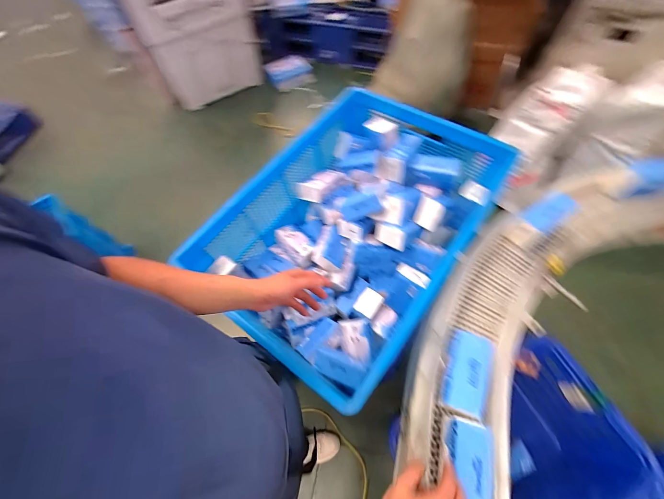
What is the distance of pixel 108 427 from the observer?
20.5 centimetres

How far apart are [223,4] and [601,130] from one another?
220.7cm

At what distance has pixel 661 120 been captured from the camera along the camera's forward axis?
46.92 inches

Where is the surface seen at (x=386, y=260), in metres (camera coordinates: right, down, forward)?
(0.181, 0.037, 0.921)

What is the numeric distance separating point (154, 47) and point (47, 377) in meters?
2.520

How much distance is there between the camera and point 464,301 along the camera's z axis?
651 millimetres

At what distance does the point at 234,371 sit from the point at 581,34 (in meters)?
1.908

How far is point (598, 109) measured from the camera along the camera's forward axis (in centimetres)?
128.7

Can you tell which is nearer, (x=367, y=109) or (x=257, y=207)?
(x=257, y=207)

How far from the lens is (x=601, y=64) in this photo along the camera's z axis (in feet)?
4.308

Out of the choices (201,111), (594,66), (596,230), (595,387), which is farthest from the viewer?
(201,111)

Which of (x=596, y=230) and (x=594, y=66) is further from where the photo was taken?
(x=594, y=66)

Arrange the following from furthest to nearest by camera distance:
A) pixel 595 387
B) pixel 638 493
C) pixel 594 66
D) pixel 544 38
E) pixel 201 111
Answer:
pixel 201 111, pixel 544 38, pixel 594 66, pixel 595 387, pixel 638 493

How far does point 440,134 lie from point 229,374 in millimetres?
835

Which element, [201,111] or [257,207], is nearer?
[257,207]

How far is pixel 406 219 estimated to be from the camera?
883mm

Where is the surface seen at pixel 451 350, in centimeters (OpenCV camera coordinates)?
(23.2, 19.6, 54.3)

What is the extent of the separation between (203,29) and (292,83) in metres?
0.769

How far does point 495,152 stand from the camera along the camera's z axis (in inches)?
30.65

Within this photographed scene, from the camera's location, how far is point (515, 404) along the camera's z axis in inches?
44.24

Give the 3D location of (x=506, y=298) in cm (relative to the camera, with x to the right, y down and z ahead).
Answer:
(41.0, 11.4, 65.6)

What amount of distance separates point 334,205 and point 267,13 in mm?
2249

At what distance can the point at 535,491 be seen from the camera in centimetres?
93.6
